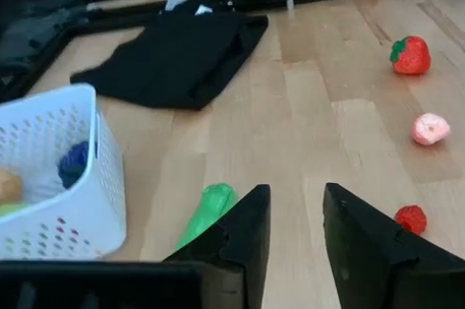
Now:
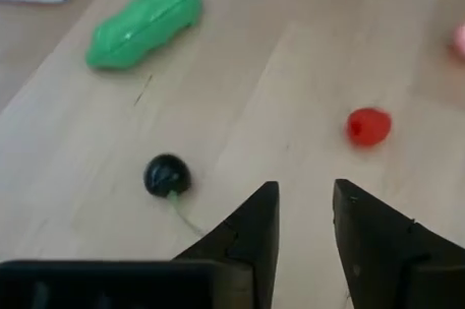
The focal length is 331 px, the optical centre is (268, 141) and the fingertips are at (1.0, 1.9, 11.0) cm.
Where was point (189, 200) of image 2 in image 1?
out of view
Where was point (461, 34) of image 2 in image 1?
[417, 133]
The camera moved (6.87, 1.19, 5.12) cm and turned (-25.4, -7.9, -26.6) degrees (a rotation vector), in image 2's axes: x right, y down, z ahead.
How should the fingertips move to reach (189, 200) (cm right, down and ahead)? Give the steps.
Same point in image 1: out of view, so can't triangulate
Depth by eye ≈ 18.5 cm
Right of the camera = (x - centre x) * depth / focal length = (189 - 268) * 18.5 / 331 = -4.4 cm
Down from the camera = (y - centre y) * depth / focal length = (200 - 141) * 18.5 / 331 = 3.3 cm
From the fingertips = (right, down, depth) - fingertips = (-4.4, 3.3, 18.5) - (1.0, 1.9, 11.0) = (-5.4, 1.4, 7.5) cm
If I closed now, would that point be between the fingertips? no
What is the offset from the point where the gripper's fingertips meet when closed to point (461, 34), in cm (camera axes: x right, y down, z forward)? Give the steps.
Same point in image 1: (417, 133)
Lens distortion: small
Without the rotation = (417, 133) rotated by (25.4, 7.9, 26.6) degrees = (509, 68)
Disparity in x = 509 - 461 = 48 px
Pixels from centre = 509 - 268 = 241 px
Depth = (focal length * move right - pixels from centre * move ahead) / disparity = (331 * 6.87 - 241 * 5.12) / 48 = (2273.97 - 1233.92) / 48 = 1040.05 / 48 = 21.7 cm
Right of the camera ≈ 12.8 cm
Down from the camera ≈ -7.2 cm
From the fingertips = (right, down, depth) - fingertips = (12.8, -7.2, 21.7) - (1.0, 1.9, 11.0) = (11.8, -9.1, 10.7) cm
If I closed now, would that point be between the fingertips? no
